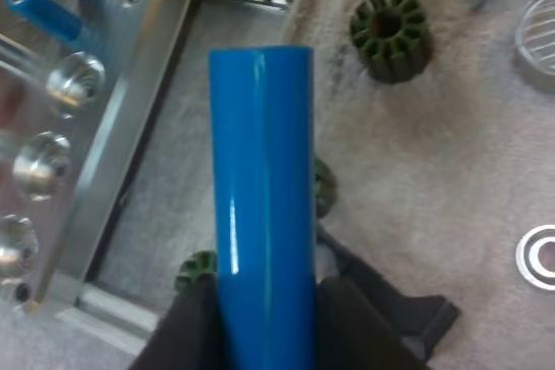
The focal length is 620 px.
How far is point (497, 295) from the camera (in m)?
0.310
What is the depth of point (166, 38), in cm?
38.6
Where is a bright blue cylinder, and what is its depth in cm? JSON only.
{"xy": [27, 1], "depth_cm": 34.1}
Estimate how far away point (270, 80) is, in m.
0.086
